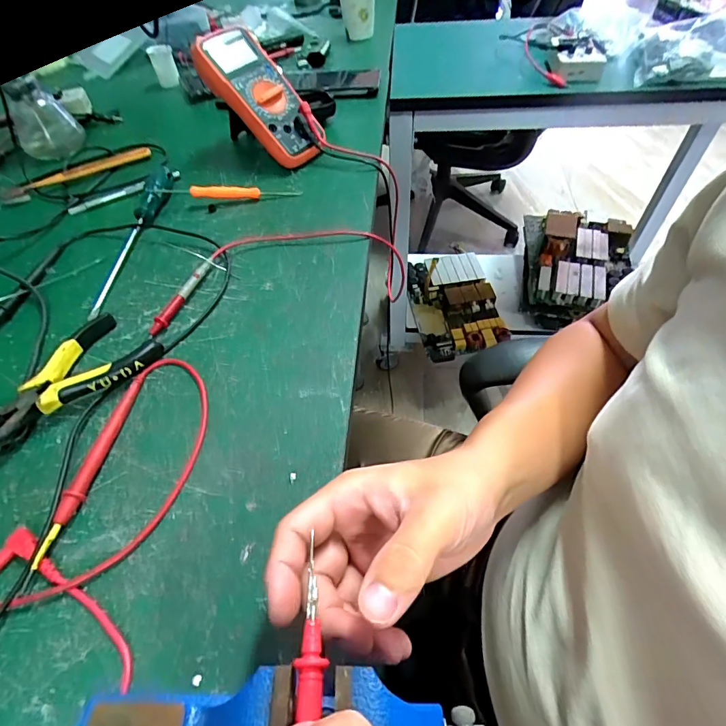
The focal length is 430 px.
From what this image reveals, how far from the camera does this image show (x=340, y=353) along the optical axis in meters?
0.368

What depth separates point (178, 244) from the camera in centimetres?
47.5

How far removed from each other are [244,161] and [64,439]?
0.418 meters

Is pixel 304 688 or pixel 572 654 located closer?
pixel 304 688

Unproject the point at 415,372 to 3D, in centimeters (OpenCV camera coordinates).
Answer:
(14.8, 2.8, 123.3)

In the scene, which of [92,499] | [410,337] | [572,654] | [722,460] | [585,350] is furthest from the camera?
[410,337]

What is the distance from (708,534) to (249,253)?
16.76 inches

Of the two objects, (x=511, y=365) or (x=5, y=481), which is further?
(x=511, y=365)

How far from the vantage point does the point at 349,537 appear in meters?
0.235

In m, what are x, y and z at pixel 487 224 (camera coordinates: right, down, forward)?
(0.450, -0.499, 1.563)

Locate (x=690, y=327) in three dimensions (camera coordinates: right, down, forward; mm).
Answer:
(170, -19, 224)

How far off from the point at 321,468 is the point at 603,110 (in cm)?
72.6

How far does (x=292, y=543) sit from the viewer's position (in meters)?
0.215

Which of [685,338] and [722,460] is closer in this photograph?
[722,460]

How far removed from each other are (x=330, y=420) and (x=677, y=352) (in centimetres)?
22.0

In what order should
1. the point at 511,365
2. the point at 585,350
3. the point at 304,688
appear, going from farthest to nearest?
the point at 511,365
the point at 585,350
the point at 304,688

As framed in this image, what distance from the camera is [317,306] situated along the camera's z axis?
15.84 inches

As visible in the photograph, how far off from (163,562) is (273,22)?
99.9cm

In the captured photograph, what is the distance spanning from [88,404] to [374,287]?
1.083 meters

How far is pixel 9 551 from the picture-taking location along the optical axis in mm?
280

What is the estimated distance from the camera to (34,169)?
60.5 centimetres

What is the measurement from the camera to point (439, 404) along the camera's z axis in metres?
1.239

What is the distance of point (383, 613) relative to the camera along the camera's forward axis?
6.97 inches
